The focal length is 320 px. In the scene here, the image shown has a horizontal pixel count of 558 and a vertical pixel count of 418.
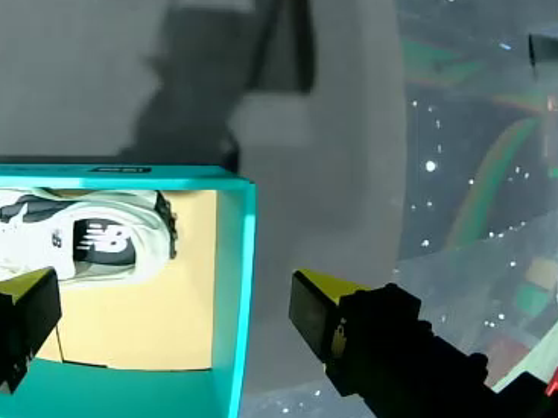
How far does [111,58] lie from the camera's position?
0.302 m

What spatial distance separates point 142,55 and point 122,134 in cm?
9.7

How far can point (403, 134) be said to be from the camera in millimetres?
456

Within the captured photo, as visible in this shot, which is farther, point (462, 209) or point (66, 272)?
point (462, 209)

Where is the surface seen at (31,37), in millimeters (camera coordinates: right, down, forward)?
(-288, -203, 259)

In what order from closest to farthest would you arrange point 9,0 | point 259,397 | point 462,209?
1. point 9,0
2. point 259,397
3. point 462,209

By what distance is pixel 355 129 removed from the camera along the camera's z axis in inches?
16.69

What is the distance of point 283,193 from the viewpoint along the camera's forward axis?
404 mm

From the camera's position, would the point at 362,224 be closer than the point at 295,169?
No

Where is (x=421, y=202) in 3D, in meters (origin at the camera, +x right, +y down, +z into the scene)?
(0.703, -0.004, 1.462)

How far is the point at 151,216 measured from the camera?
284 millimetres

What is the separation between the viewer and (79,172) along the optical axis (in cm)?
23.4

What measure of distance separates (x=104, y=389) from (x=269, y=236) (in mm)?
297

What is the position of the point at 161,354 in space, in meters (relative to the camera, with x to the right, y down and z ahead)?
(-0.144, 0.204, 0.387)

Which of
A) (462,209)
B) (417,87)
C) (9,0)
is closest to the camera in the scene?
(9,0)

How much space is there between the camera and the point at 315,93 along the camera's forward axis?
1.296 feet

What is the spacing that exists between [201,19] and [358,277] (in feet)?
1.362

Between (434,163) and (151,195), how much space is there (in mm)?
1469

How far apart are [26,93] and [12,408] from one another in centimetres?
39.8

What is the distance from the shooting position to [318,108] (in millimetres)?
400

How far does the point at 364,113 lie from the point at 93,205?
1.173ft

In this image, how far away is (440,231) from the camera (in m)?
1.554

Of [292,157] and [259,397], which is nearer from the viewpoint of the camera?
[292,157]
